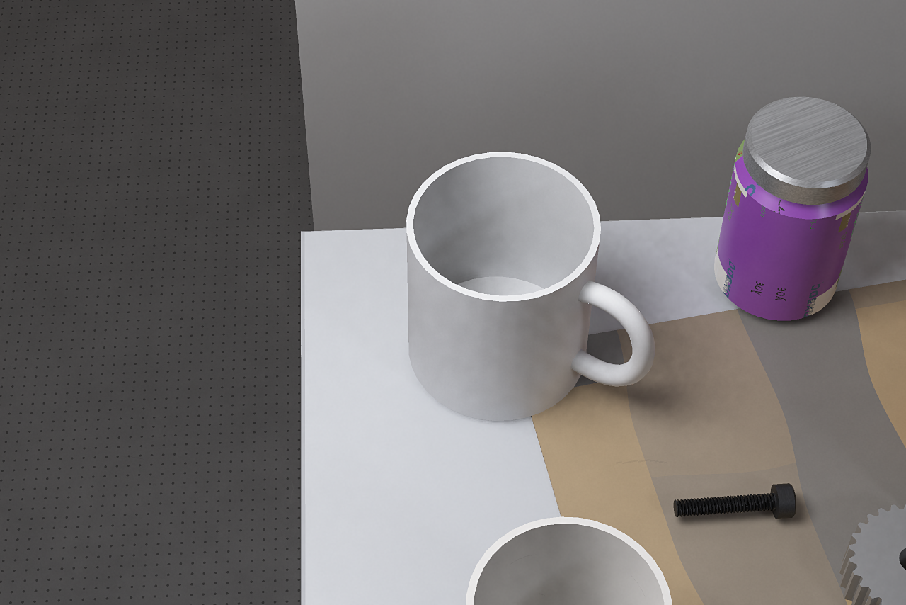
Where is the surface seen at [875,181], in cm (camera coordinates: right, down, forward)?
(31.6, -9.0, 130.8)

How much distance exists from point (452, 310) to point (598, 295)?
63 millimetres

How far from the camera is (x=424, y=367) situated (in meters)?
0.804

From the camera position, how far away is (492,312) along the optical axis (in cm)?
74.2

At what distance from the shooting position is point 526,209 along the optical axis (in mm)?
810

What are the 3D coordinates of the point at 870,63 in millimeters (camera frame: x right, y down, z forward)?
(289, -165, 1207)

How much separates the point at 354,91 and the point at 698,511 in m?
0.524

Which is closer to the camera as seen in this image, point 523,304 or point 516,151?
point 523,304

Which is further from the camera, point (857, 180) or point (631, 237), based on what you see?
point (631, 237)

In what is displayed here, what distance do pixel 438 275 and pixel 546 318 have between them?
50mm

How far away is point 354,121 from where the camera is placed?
4.022ft

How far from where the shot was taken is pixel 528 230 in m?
0.822

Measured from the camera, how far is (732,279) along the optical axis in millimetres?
832

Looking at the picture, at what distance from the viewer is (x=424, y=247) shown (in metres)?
0.802

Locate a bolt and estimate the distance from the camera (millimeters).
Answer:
(772,501), 771 millimeters

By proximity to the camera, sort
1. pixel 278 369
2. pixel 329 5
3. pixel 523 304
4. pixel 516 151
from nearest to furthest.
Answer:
pixel 523 304, pixel 329 5, pixel 516 151, pixel 278 369

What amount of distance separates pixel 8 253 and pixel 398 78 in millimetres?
668

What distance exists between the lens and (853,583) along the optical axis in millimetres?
741

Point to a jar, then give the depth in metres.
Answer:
(792, 207), 0.777 metres
